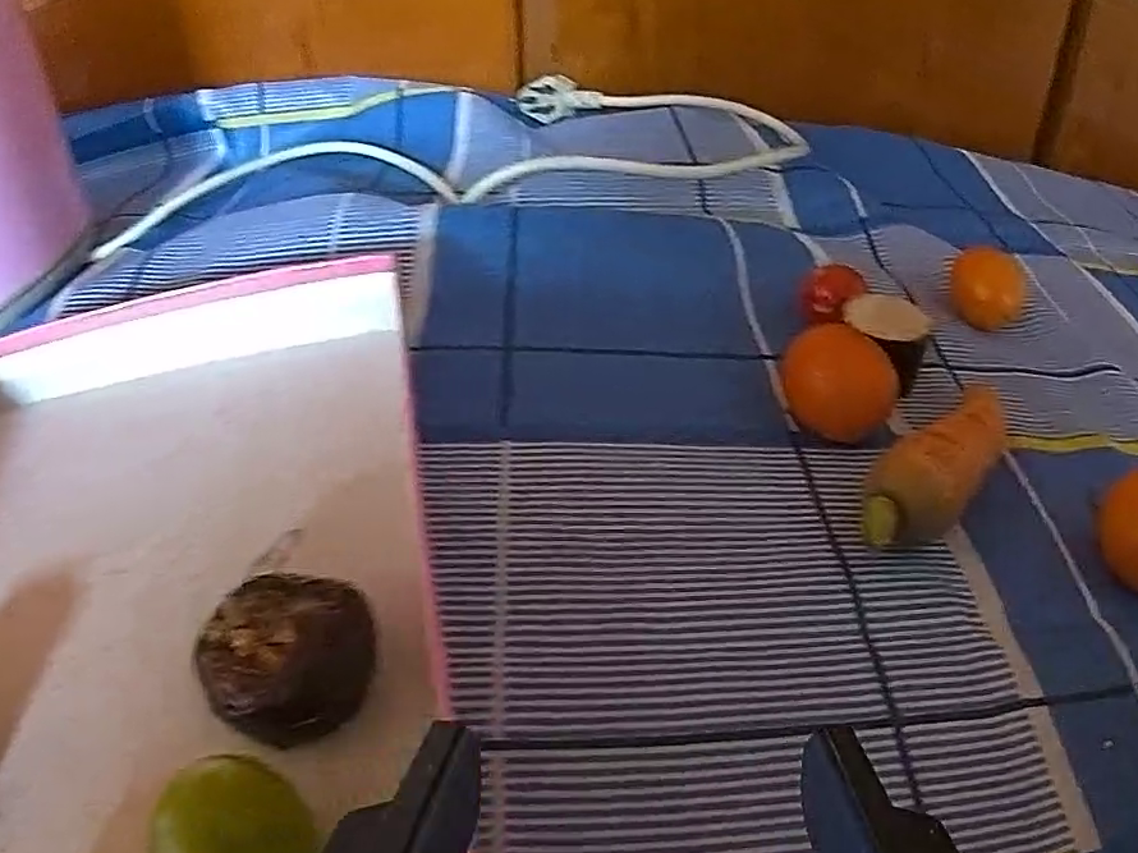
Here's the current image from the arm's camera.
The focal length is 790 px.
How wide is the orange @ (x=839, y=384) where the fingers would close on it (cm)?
roughly 3.8 centimeters
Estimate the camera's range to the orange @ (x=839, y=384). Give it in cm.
roughly 23.3 centimeters
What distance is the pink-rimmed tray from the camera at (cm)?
roughly 20.9 centimeters
